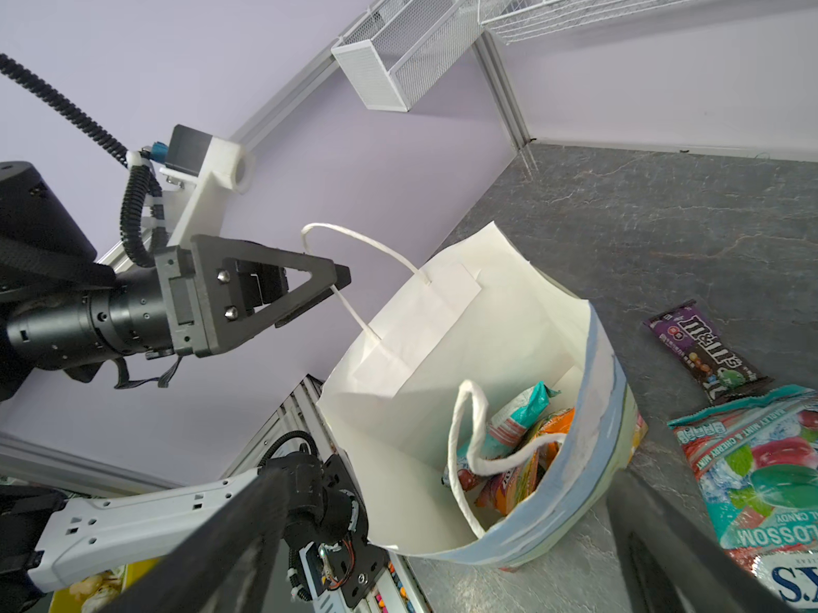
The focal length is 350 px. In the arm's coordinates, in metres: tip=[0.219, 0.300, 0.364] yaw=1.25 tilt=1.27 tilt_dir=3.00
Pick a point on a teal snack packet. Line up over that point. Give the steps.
Teal snack packet: pixel (809, 520)
Where the gripper would land: (640, 603)
Offset right in the image ≈ 0.141 m
Offset up in the image ≈ 0.041 m
Image right, in the arm's axes = (cos(yaw), sin(yaw)) = (cos(1.25), sin(1.25)) = (0.315, 0.949)
Image up, in the arm's axes = (-sin(yaw), cos(yaw)) = (-0.949, 0.315)
Move = offset right × image right + offset up × image up = 0.141 × (0.315, 0.949) + 0.041 × (-0.949, 0.315) = (0.006, 0.147) m
Goal = tip + move = (0.219, 0.300) + (0.006, 0.147) = (0.225, 0.447) m
Distance to move = √(0.006² + 0.147²) = 0.147 m
Lined up to begin with (within 0.02 m)? 0.147 ≥ 0.02, so no
